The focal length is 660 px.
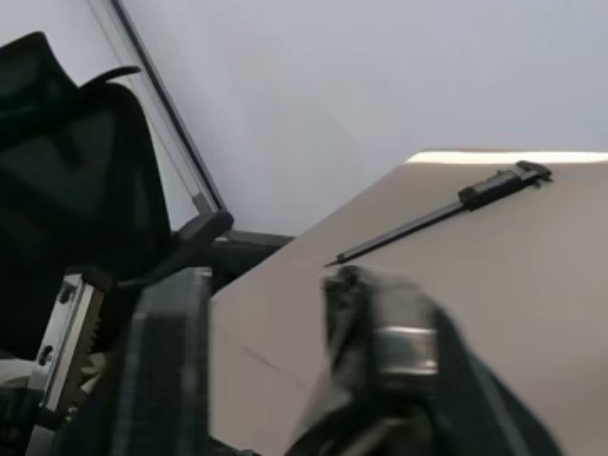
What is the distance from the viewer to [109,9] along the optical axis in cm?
148.7

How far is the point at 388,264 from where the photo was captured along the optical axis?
0.659 m

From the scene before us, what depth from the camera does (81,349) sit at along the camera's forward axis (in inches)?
7.76

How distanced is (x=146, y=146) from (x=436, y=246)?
619 mm

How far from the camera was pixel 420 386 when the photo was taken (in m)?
0.069

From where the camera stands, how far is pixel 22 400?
0.179 m

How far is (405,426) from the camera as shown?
69 mm

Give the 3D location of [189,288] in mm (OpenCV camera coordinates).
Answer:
(-15, 8, 88)

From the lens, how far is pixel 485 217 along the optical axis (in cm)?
66.4

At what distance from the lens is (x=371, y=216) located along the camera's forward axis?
77.4cm

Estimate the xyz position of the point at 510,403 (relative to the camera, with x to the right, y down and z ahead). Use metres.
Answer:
(0.021, 0.018, 0.071)

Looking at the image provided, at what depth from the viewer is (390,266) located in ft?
2.155

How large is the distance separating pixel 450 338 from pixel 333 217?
2.414ft

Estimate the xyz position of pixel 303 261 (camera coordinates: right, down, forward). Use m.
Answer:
(-0.003, 0.038, 0.746)
